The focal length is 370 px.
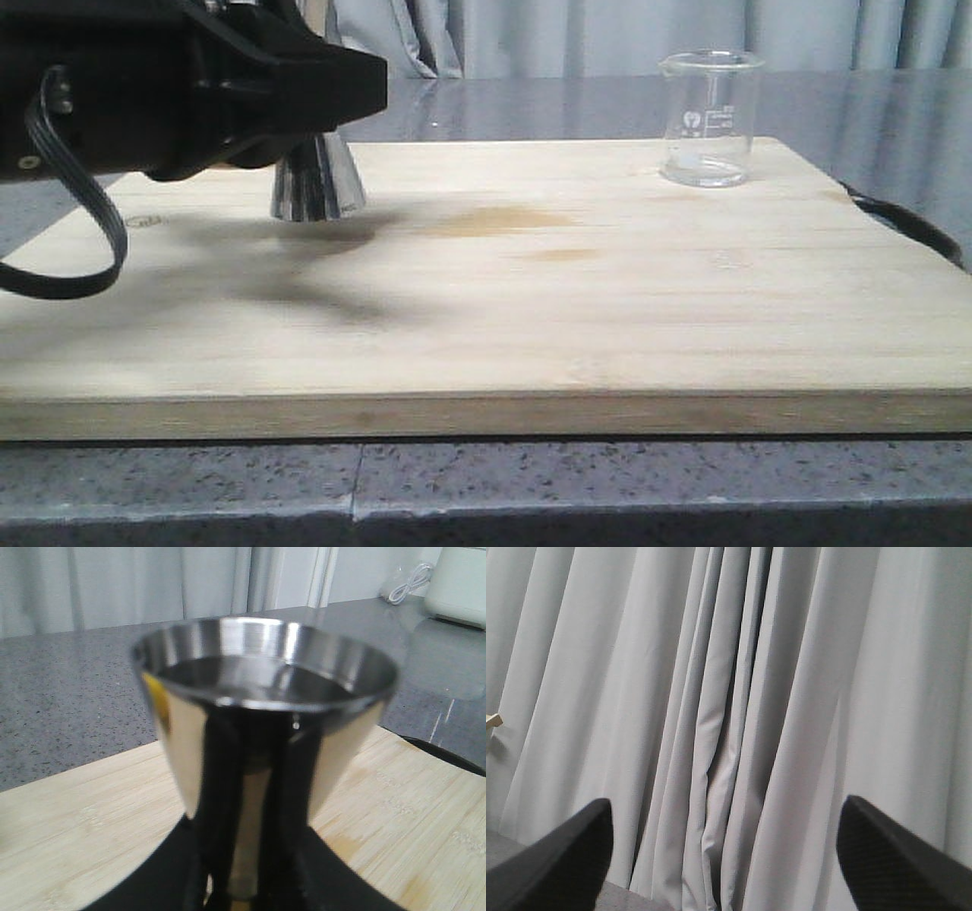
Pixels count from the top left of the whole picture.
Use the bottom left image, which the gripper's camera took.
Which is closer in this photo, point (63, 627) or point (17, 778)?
point (17, 778)

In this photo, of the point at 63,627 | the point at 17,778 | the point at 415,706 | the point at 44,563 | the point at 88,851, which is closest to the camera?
the point at 88,851

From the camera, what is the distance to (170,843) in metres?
0.08

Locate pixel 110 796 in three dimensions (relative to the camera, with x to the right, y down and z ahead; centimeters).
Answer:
(-7.6, 4.7, 21.5)

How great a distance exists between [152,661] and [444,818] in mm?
225

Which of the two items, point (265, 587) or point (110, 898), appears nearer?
point (110, 898)

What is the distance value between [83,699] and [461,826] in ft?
1.03

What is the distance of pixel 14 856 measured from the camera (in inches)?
6.78

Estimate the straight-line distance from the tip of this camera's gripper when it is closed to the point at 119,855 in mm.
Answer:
94

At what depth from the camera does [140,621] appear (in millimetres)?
593

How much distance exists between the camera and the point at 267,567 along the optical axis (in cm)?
75.3

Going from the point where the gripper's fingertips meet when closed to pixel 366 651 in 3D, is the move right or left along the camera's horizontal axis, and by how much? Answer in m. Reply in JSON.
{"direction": "right", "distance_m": 0.028}

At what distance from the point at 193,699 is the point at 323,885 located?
44 mm

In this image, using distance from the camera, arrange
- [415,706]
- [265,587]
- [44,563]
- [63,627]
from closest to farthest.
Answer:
[415,706] → [44,563] → [63,627] → [265,587]

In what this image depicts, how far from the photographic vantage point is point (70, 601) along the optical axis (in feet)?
1.72

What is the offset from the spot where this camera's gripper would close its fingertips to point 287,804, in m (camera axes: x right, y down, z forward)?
(0.008, -0.018, -0.056)

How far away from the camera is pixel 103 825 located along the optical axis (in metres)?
0.20

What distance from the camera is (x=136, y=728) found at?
0.32 m

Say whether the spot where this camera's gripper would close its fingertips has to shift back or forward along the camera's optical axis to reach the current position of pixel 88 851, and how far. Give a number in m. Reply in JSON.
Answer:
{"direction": "forward", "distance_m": 0.063}

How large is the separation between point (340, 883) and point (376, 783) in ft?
0.66

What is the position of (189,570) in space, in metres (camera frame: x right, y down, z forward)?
(-0.091, -0.241, 0.632)

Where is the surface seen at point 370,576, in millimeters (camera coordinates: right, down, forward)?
(345, -372, 1021)

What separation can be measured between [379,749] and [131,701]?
226 millimetres

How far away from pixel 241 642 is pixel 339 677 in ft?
0.08

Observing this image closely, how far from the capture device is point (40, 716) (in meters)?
0.32

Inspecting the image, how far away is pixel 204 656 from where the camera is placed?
0.282 ft

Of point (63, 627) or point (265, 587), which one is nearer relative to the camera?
point (63, 627)
